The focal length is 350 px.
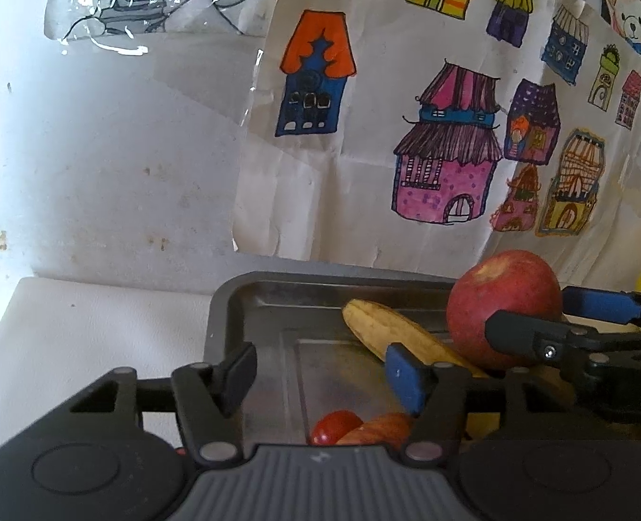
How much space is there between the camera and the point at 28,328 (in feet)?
0.56

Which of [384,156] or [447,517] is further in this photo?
[384,156]

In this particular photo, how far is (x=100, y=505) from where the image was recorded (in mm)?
37

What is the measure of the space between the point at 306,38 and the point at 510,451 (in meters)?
0.21

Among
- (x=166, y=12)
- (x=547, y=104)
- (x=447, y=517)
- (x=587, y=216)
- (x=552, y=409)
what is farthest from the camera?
(x=587, y=216)

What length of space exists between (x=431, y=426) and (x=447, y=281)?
221 millimetres

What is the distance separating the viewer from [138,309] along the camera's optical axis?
213mm

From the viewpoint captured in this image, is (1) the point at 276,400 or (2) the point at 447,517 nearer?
(2) the point at 447,517

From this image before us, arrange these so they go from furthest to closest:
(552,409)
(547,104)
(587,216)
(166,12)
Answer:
(587,216), (547,104), (166,12), (552,409)

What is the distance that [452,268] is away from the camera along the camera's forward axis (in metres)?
0.26

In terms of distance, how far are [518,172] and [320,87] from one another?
156mm

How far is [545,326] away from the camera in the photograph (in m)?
0.12

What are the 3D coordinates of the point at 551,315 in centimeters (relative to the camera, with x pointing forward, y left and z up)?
(14.8, -11.8, -2.8)

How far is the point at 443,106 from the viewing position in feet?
0.66

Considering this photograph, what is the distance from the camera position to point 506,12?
0.540ft

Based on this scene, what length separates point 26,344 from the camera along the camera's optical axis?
0.16 meters

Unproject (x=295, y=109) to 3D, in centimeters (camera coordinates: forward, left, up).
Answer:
(19.4, 1.5, 9.0)

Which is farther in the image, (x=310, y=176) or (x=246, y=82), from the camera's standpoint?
(x=310, y=176)

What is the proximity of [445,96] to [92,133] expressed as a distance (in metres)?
0.23

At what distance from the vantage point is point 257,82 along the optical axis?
183mm

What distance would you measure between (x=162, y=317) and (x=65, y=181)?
0.12m

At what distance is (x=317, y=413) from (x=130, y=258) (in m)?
0.17

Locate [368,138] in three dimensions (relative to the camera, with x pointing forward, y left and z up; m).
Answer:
(0.208, -0.030, 0.076)
